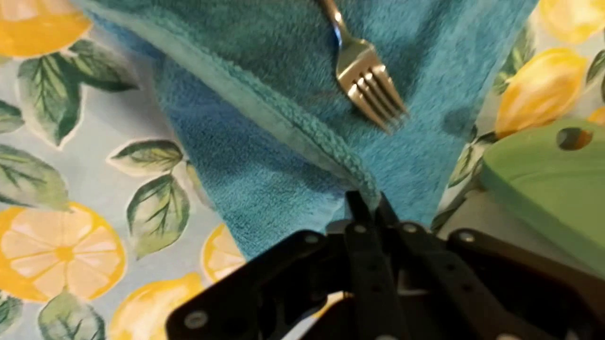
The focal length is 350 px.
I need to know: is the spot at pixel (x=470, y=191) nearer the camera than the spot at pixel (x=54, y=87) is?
No.
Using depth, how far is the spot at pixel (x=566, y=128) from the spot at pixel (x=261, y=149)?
24.8 cm.
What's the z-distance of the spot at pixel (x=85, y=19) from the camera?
16.5 cm.
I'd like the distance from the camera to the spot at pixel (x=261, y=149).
19.5 cm.
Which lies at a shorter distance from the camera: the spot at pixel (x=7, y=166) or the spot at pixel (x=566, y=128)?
The spot at pixel (x=7, y=166).
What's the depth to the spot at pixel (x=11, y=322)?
22.0 cm.
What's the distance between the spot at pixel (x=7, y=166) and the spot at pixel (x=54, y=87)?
5.1 cm.
